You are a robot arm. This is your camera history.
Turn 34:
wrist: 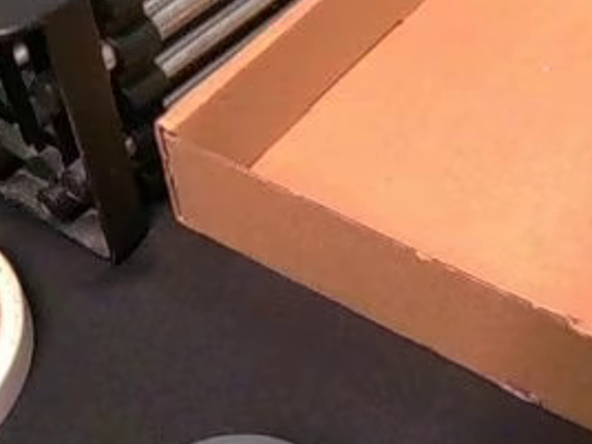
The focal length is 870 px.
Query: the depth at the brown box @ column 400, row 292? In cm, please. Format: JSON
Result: {"result_cm": 22.8}
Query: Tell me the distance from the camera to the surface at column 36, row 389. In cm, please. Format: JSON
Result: {"result_cm": 23.8}
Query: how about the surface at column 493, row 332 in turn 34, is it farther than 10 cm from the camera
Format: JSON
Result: {"result": true}
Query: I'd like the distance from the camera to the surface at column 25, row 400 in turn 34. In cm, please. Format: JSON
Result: {"result_cm": 23.6}
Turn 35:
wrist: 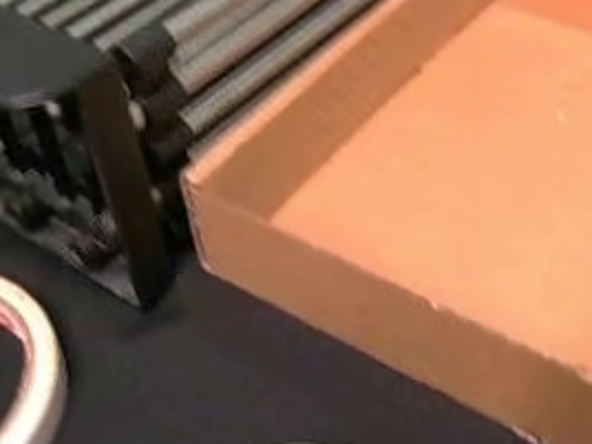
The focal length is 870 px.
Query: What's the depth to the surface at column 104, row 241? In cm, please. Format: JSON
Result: {"result_cm": 26.7}
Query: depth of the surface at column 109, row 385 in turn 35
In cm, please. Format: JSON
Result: {"result_cm": 25.7}
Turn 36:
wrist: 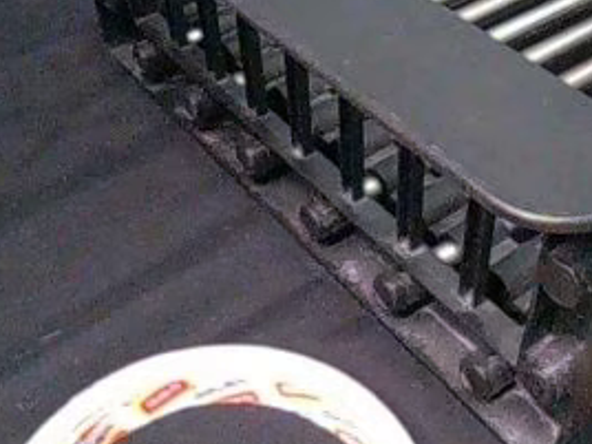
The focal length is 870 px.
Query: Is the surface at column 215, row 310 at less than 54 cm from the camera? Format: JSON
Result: {"result": true}
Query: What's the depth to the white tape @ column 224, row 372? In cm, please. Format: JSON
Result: {"result_cm": 20.3}
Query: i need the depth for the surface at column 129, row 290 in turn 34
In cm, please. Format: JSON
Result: {"result_cm": 26.0}
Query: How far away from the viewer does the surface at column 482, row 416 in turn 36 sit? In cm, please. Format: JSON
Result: {"result_cm": 19.5}
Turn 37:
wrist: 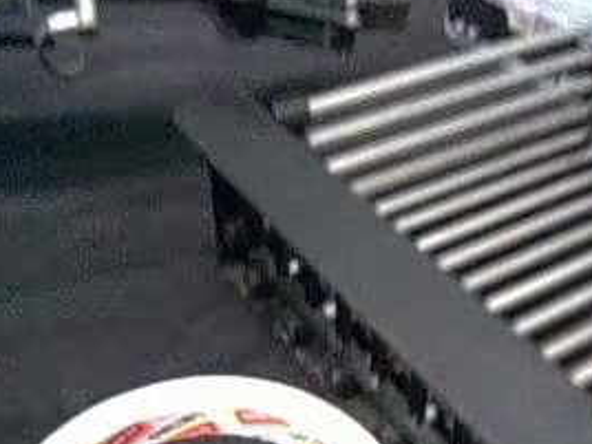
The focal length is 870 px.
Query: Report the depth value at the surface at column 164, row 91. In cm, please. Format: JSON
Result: {"result_cm": 53.9}
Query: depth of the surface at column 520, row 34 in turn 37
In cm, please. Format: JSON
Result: {"result_cm": 52.4}
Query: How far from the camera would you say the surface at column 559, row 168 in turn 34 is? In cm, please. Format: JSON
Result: {"result_cm": 28.4}
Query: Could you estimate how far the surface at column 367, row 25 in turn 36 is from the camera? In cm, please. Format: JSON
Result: {"result_cm": 16.2}
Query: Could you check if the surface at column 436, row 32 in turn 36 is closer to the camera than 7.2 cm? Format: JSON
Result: {"result": false}
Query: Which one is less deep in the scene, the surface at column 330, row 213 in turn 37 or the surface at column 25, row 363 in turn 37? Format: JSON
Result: {"result": "surface at column 330, row 213 in turn 37"}
